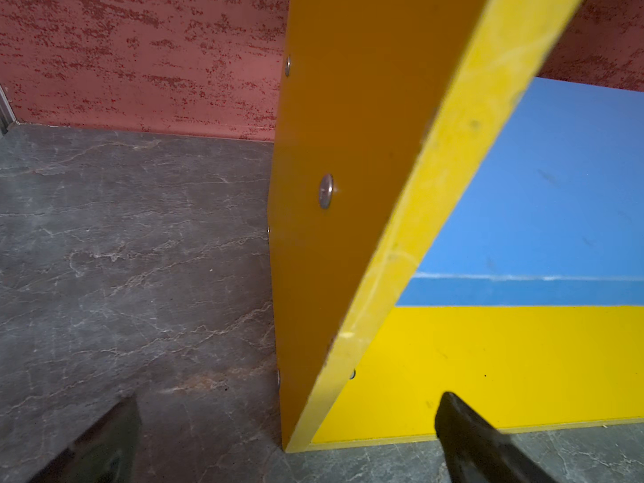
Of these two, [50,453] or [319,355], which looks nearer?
[319,355]

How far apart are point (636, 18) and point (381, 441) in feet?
2.011

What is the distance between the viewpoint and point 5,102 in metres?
0.327

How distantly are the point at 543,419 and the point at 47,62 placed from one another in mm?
566

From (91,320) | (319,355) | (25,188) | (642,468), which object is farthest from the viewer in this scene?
(25,188)

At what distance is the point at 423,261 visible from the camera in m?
0.078

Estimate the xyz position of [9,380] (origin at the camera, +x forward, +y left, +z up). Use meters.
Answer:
(0.152, 0.179, -0.075)

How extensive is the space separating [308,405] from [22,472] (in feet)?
0.481

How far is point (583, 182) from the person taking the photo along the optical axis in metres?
0.132

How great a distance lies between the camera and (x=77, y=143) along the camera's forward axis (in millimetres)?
315

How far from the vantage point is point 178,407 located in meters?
0.166

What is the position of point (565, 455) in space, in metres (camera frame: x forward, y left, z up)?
(0.206, -0.150, -0.125)

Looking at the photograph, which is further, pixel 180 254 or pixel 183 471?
pixel 180 254

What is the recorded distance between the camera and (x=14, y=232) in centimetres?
21.7

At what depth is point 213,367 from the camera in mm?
186

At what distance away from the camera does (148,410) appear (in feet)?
0.527

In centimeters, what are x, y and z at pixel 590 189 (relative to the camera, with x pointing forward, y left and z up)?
(12.9, -10.3, 1.9)

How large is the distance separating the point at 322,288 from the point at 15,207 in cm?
30.3

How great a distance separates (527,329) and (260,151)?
0.323 meters

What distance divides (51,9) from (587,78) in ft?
2.356

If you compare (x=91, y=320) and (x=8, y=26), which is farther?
(x=8, y=26)

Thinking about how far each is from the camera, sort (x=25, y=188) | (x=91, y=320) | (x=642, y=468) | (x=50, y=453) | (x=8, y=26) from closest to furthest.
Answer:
(x=50, y=453) → (x=91, y=320) → (x=642, y=468) → (x=25, y=188) → (x=8, y=26)

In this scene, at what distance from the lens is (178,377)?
17.6cm
